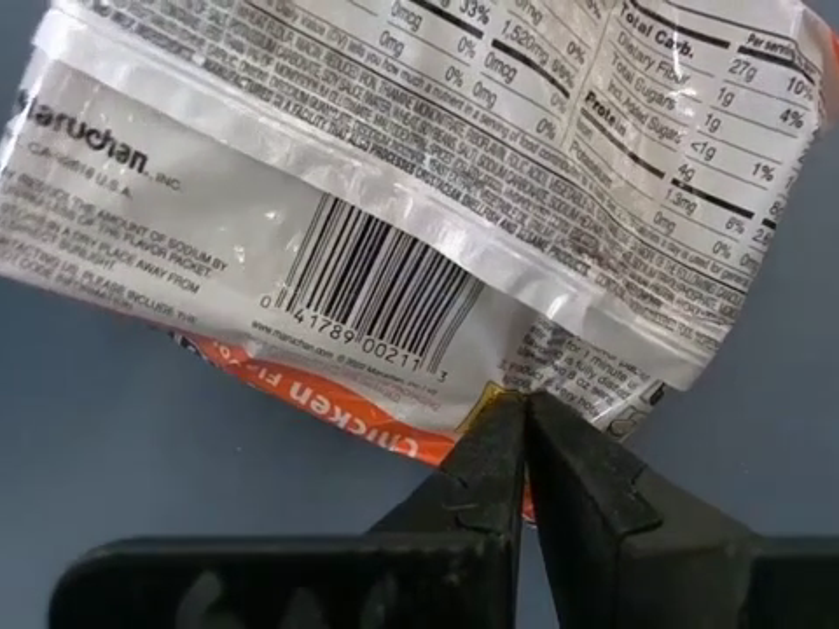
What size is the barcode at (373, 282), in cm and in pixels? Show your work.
Actual span ~ 2.9 cm
Edges: (300, 250), (462, 322)
Span in the image = sqrt((462 - 300)**2 + (322 - 250)**2) = 177 px
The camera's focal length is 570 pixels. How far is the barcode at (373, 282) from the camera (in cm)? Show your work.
Distance from the camera = focal length * actual span / span in the image = 570 * 2.9 / 177 = 9.3 cm
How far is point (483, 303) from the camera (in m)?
0.097
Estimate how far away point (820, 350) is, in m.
0.123
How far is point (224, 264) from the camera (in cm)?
8.9
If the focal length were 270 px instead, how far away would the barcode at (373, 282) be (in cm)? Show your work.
Distance from the camera = focal length * actual span / span in the image = 270 * 2.9 / 177 = 4.4 cm
